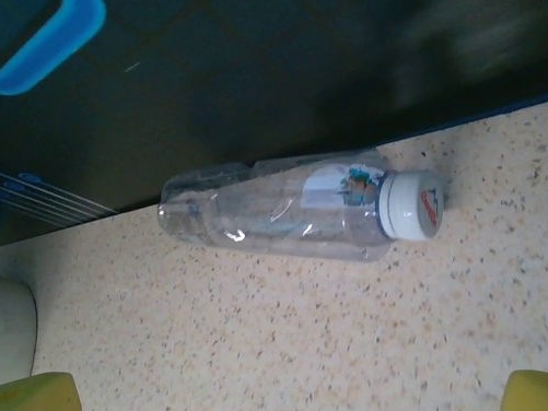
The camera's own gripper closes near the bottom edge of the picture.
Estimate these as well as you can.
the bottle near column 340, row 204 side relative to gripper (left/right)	right
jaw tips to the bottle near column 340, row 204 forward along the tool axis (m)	0.116
